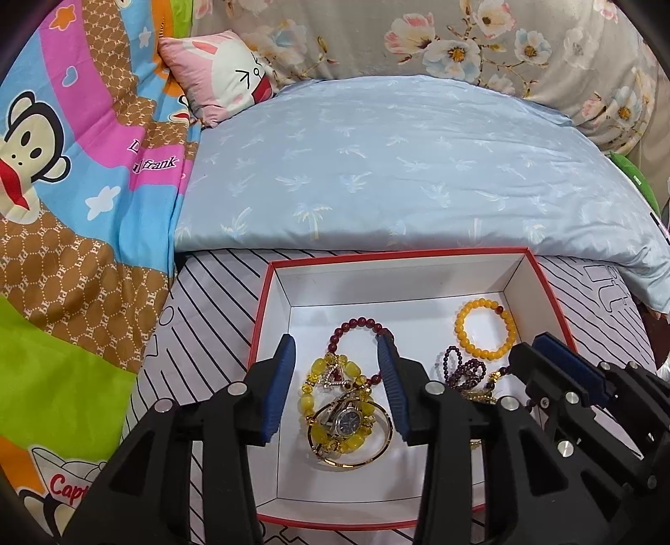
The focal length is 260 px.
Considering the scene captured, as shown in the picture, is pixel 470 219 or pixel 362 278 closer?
pixel 362 278

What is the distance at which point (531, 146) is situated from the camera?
15.93 inches

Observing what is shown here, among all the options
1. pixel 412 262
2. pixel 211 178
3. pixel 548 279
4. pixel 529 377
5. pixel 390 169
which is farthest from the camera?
pixel 211 178

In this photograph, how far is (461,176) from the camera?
0.31m

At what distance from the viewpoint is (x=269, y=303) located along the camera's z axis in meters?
0.19

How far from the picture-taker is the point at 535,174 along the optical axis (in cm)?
32.6

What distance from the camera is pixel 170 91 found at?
46.0 cm

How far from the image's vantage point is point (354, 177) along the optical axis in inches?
12.56

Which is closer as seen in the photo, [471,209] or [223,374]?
[223,374]

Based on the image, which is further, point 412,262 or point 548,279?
point 548,279

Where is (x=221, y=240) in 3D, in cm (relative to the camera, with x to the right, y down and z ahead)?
(-13.3, -3.7, 28.1)

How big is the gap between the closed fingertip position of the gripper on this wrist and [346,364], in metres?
0.07

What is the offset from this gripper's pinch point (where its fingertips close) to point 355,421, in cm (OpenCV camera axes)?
(1.5, 7.4, 3.6)

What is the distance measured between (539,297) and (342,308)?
0.600ft

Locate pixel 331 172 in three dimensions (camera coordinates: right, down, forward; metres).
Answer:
(-0.004, -0.134, 0.331)

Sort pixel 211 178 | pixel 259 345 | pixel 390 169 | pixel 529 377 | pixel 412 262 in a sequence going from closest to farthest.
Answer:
pixel 529 377, pixel 259 345, pixel 412 262, pixel 390 169, pixel 211 178

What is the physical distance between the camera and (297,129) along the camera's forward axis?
454mm

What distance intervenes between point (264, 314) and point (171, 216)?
0.24 metres

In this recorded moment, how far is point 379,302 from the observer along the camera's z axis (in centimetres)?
23.9

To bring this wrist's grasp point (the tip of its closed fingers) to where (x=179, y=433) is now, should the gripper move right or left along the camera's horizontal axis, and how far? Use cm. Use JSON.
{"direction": "left", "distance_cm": 4.9}

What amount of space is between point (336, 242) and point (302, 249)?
0.04m

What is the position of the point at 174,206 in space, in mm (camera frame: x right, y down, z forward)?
(-233, -95, 312)

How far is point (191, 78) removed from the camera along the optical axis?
476 millimetres

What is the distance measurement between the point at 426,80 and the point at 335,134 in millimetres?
589

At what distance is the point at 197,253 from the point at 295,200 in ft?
0.50

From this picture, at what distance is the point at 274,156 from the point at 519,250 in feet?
1.21

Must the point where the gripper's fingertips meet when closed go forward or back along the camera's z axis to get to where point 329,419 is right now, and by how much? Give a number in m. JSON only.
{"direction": "forward", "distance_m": 0.037}
